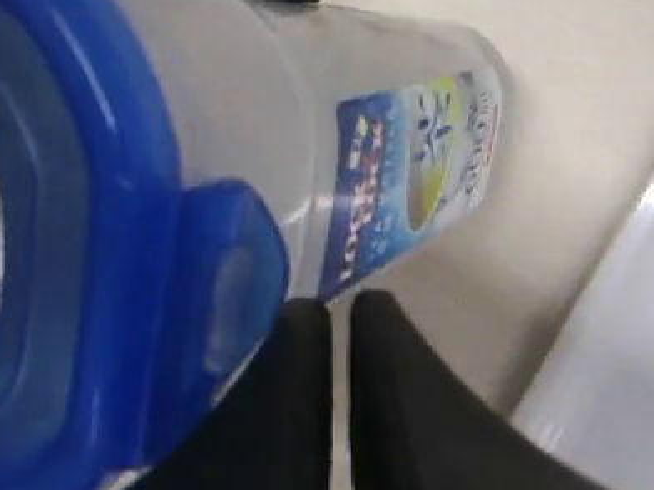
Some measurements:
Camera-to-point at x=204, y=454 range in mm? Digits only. 76
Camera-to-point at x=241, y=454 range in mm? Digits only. 76
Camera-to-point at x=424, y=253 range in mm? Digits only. 255
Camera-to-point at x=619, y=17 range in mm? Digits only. 234
